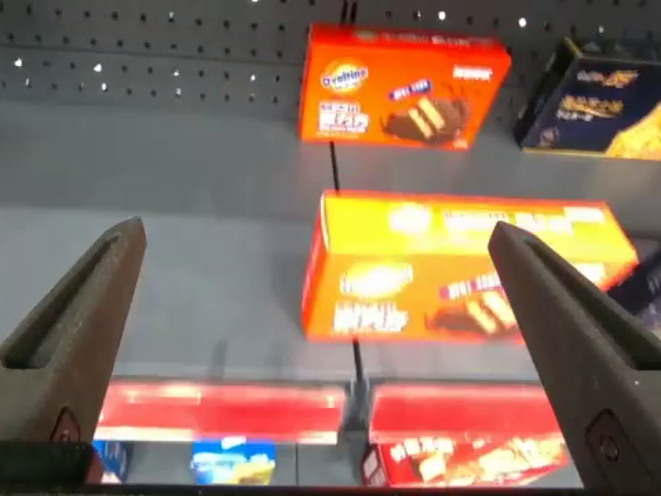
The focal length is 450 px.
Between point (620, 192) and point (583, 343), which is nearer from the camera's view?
point (583, 343)

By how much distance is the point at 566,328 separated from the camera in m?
0.094

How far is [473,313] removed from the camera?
0.304m

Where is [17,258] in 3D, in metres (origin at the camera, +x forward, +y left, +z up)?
(0.317, 0.238, -0.008)

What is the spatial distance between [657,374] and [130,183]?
0.389m

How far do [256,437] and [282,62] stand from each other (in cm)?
33.3

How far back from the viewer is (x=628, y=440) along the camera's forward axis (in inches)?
3.01

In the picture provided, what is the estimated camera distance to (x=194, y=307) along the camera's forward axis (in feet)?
1.035

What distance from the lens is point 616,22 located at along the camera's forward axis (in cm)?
43.3

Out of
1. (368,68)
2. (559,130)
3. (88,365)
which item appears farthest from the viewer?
(559,130)

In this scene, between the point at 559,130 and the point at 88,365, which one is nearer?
the point at 88,365

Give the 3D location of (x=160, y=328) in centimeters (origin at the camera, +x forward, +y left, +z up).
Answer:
(30.0, 11.8, -5.6)

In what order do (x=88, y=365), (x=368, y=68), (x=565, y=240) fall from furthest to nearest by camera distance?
(x=368, y=68) > (x=565, y=240) > (x=88, y=365)

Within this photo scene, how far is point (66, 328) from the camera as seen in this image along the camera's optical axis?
80 millimetres

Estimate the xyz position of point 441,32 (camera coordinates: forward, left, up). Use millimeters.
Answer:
(420, -100, 198)

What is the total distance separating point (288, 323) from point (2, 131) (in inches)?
13.41

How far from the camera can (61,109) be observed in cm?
43.2

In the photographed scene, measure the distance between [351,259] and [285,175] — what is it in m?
0.190

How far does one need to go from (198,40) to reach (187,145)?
9.6 cm

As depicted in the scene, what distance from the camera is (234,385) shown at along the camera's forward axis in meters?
0.288

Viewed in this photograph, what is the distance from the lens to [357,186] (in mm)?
416

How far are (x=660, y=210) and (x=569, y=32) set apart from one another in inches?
7.54

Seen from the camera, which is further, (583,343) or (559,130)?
(559,130)
